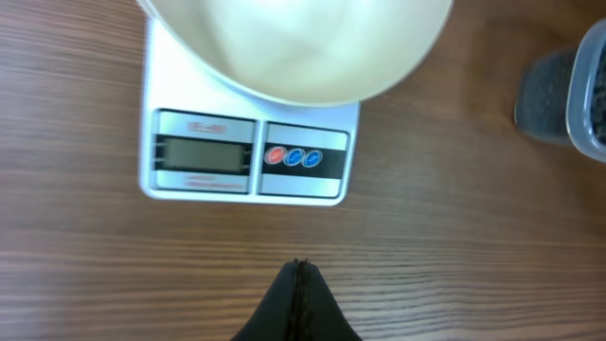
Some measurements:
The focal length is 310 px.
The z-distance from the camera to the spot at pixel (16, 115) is 19.5 cm.
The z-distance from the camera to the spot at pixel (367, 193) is 28.0 cm.
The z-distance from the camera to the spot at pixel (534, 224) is 35.1 cm.
